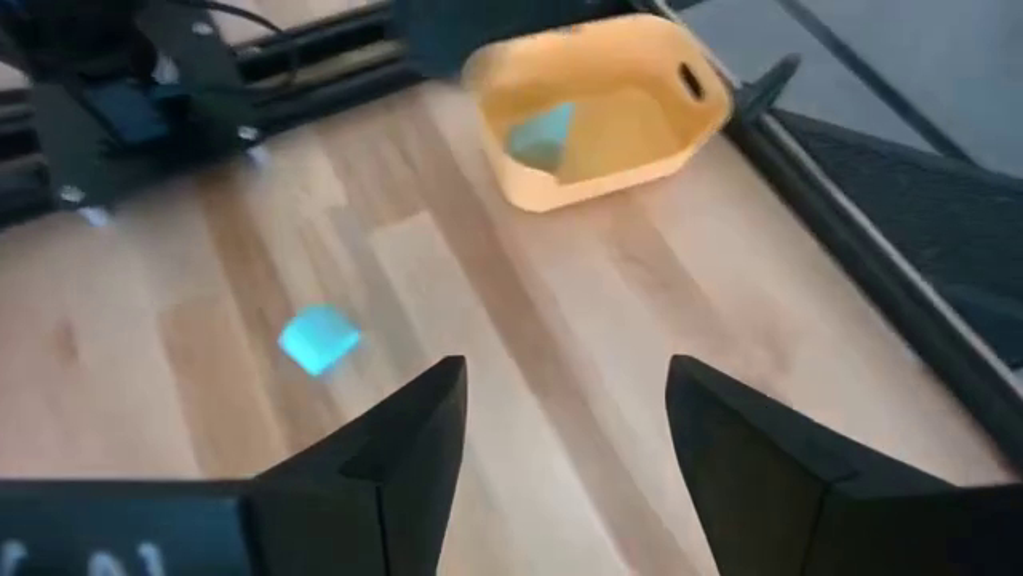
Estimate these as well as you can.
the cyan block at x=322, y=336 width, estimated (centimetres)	4
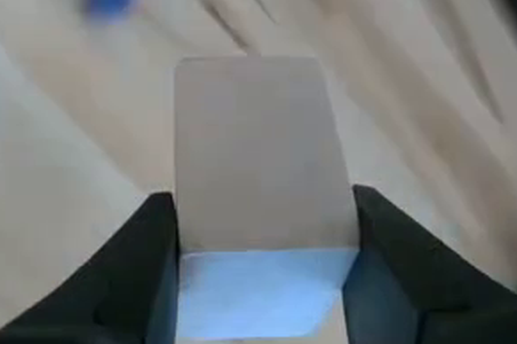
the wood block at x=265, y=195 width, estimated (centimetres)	3
